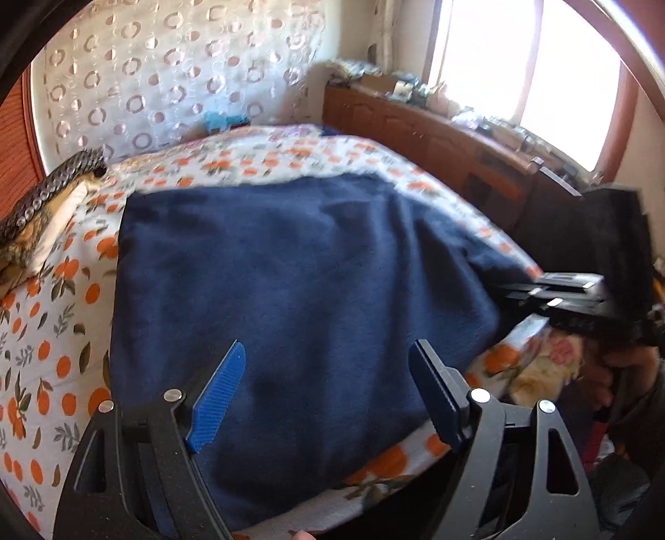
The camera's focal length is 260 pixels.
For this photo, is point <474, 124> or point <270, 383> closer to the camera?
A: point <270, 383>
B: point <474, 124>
A: point <270, 383>
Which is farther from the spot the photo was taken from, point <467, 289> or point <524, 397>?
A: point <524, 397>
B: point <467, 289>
A: point <524, 397>
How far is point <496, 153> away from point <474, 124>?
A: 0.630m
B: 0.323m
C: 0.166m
B: 0.323m
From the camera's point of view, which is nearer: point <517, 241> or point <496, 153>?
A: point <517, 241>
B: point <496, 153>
A: point <517, 241>
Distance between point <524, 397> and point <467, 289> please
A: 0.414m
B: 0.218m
A: 0.414m
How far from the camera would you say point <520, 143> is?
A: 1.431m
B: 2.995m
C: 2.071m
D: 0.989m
D: 0.989m
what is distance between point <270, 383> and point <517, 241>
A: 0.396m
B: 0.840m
B: 0.840m
